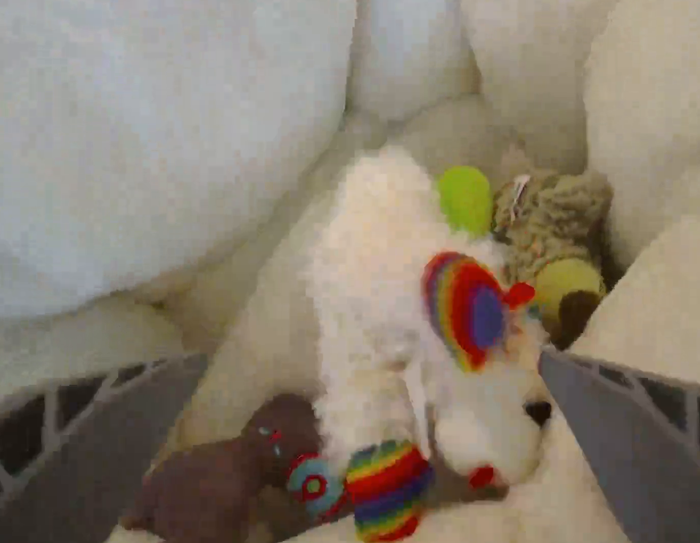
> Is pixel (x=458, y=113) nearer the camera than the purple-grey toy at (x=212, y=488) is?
nope
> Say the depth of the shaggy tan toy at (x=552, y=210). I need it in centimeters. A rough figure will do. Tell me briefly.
The depth of the shaggy tan toy at (x=552, y=210) is 21 cm.
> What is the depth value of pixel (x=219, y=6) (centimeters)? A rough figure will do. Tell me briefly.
Pixel (x=219, y=6) is at a depth of 21 cm.
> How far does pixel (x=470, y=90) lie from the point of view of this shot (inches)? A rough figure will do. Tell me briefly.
The z-distance from the camera to pixel (x=470, y=90) is 13 in.
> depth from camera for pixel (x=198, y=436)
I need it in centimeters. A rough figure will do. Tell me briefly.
The range from the camera to pixel (x=198, y=436) is 29 cm.
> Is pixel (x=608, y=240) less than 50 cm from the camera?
yep
